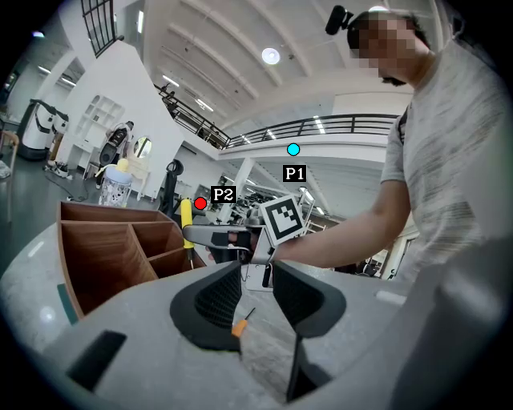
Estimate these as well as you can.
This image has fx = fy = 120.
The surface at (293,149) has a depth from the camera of 2.45 metres.
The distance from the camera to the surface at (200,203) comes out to 5.22 metres.
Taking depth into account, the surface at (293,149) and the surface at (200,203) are 4.52 metres apart.
